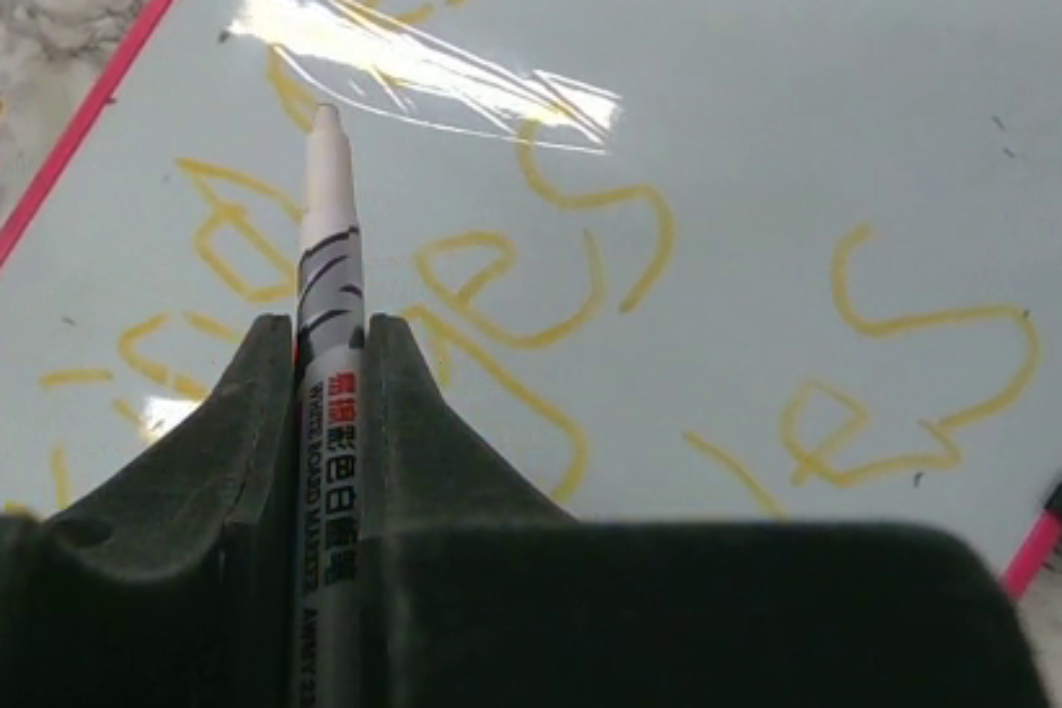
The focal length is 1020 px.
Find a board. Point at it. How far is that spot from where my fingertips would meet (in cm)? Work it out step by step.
Where the fingertips would meet: at (342, 339), depth: about 14.9 cm
Board: at (766, 81), depth: about 27.0 cm
Ahead = object depth - fingertip depth = 27.0 - 14.9 = 12.1 cm
Right of the fingertips: about 10.8 cm
Down from the fingertips: about -5.3 cm
Straight-line distance = sqrt(ahead^2 + right^2 + down^2) = sqrt(12.1^2 + 10.8^2 + (-5.3)^2) = 17.1 cm
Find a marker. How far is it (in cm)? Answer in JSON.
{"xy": [321, 701], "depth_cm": 9.4}
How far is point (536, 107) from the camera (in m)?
0.278
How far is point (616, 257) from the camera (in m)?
0.271
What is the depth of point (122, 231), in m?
0.290
